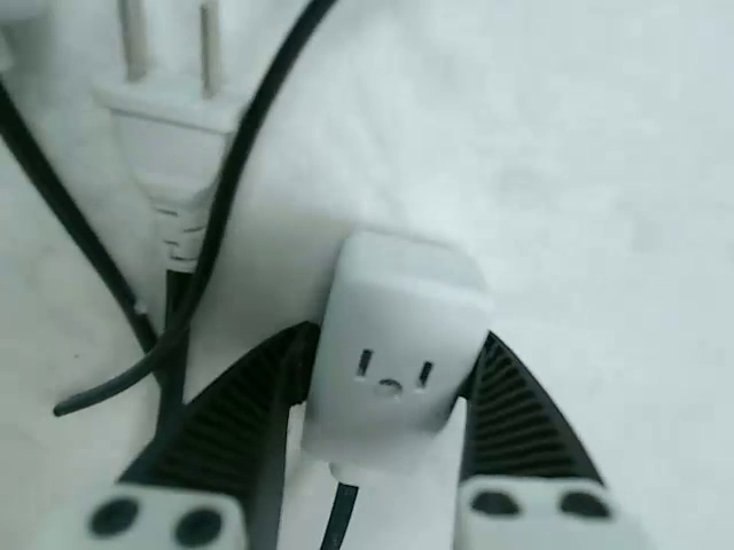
Query: How far is the loose white two-prong plug at (x=172, y=115) to point (x=181, y=265)? Report lengths in cm.
Result: ~4 centimeters.
Query: What distance separates point (x=535, y=450) from the camera? Report lengths in cm.
Result: ~9 centimeters.
Query: Tell which is farther away: point (x=115, y=288) or point (x=708, y=170).
Result: Point (x=115, y=288).
Query: What's the spatial distance between the white outlet socket at (x=390, y=344) and point (x=279, y=130)? Report lengths in cm.
Result: ~5 centimeters.
Query: Determine whether the white outlet socket at (x=390, y=344) is positioned at a distance of less than 5 centimeters from the camera. (Y/N)
Result: N.
Query: Which would the camera see as farther away: point (x=181, y=265) or the loose white two-prong plug at (x=172, y=115)?
Result: Point (x=181, y=265).
Query: What depth would a depth sensor at the camera report for point (x=279, y=130)? Report lengths in cm.
Result: ~11 centimeters.
